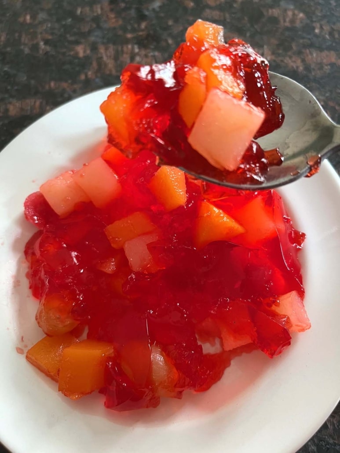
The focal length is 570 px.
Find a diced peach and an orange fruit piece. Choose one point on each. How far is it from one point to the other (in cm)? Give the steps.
Diced peach: at (224, 129), depth: about 14.0 cm
Orange fruit piece: at (192, 95), depth: about 14.2 cm
Offset across the image: about 1.2 cm
Depth offset = 14.2 - 14.0 = 0.2 cm
Straight-line distance = sqrt(offset across the image^2 + depth offset^2) = sqrt(1.2^2 + 0.2^2) = 1.2 cm
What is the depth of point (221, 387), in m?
0.177
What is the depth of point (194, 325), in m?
0.182
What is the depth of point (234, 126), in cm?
14.0
